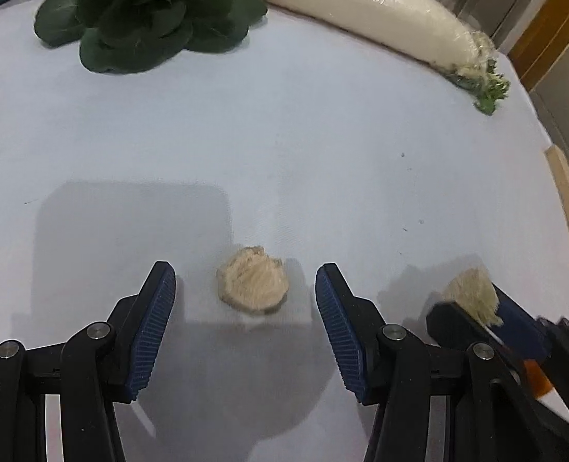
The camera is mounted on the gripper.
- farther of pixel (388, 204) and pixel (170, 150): pixel (388, 204)
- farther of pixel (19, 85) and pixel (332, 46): pixel (332, 46)
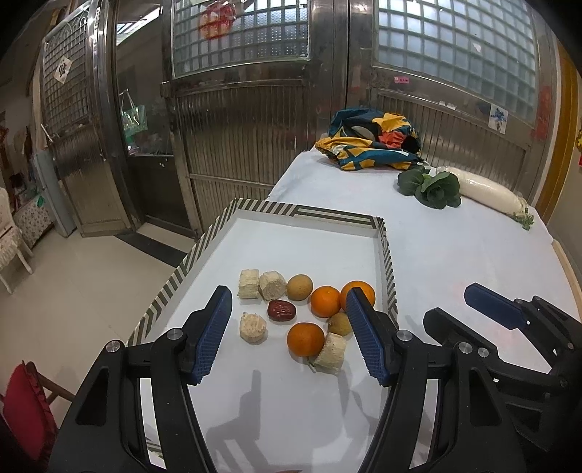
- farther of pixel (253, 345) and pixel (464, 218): pixel (464, 218)
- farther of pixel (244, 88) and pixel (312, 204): pixel (244, 88)
